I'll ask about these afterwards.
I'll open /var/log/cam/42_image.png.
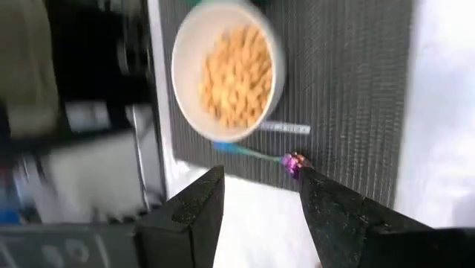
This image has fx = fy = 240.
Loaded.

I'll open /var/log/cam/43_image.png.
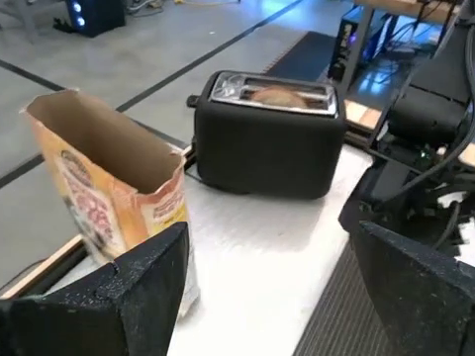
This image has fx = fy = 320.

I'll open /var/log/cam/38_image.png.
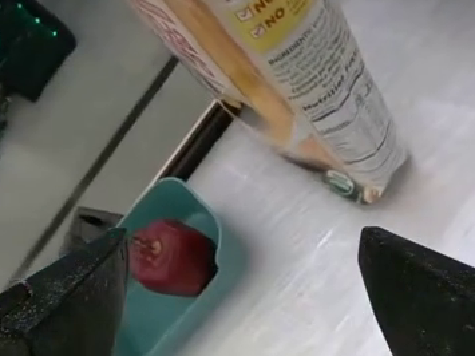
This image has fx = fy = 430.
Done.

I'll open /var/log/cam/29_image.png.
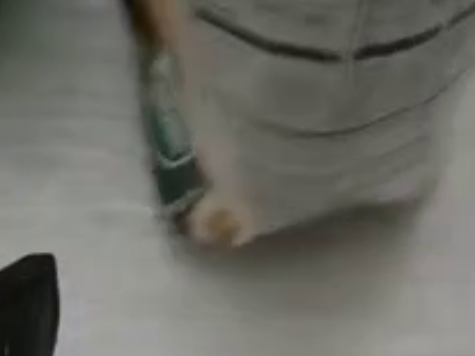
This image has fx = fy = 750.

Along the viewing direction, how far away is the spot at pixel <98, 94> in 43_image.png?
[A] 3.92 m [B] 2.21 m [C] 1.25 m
B
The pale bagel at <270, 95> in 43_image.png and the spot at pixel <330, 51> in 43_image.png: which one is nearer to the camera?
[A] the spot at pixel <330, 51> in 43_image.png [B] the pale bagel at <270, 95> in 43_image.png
B
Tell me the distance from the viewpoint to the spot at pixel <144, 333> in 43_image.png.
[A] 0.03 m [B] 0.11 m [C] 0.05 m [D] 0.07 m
D
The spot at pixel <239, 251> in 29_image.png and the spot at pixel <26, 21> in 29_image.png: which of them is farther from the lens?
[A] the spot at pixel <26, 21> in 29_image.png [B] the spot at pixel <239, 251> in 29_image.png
A
